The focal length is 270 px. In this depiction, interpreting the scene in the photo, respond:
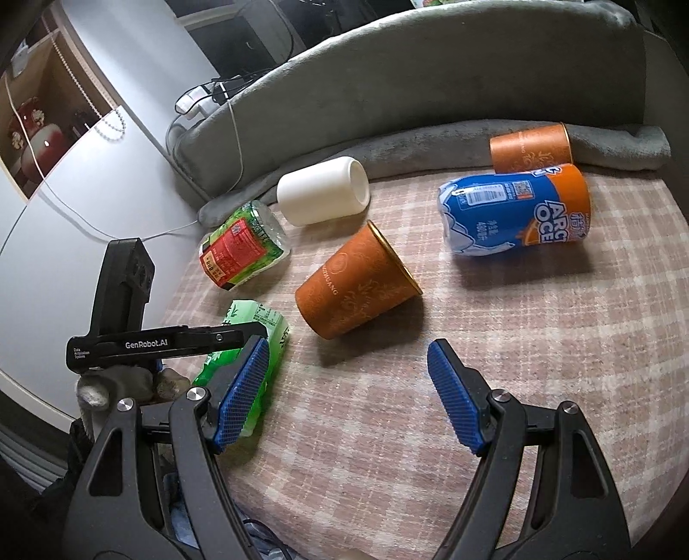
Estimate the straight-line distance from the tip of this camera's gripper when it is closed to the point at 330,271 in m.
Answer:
0.076

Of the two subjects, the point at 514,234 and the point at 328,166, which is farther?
the point at 328,166

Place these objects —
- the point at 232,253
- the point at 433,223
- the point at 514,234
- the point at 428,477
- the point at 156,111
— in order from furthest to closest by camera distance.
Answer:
the point at 156,111, the point at 232,253, the point at 433,223, the point at 514,234, the point at 428,477

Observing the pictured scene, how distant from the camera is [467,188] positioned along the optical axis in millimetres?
173

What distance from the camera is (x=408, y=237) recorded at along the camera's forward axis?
10.33 inches

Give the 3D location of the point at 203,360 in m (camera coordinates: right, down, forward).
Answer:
(-0.182, 0.113, 0.290)

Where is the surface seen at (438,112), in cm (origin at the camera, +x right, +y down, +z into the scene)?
(11.5, -19.8, 27.2)

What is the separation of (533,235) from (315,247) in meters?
0.239

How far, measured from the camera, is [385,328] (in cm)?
21.3

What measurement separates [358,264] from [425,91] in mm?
239

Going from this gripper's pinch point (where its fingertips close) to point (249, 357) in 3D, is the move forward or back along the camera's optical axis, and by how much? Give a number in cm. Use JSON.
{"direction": "back", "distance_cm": 3.4}

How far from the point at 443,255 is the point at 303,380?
16.7cm

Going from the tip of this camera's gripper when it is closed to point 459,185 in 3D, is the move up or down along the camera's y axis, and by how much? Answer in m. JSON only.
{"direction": "up", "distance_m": 0.101}

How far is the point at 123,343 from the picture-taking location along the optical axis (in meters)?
0.122

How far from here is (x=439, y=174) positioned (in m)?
0.297

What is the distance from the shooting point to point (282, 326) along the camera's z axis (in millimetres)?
237

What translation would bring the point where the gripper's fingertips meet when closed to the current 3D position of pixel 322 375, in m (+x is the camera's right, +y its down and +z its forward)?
(-0.021, 0.051, 0.082)

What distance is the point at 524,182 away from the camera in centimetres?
15.4

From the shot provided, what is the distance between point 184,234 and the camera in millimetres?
541

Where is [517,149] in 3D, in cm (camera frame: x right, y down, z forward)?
(16.0, -11.4, 18.9)

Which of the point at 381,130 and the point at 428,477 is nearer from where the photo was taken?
the point at 428,477

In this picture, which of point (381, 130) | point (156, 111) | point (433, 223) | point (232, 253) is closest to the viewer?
point (433, 223)

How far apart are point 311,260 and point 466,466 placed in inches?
10.23

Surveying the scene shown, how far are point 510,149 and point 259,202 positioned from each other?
28.7 cm

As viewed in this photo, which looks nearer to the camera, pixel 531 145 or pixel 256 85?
pixel 531 145

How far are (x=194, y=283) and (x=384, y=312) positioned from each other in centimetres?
36.5

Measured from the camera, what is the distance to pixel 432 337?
7.47 inches
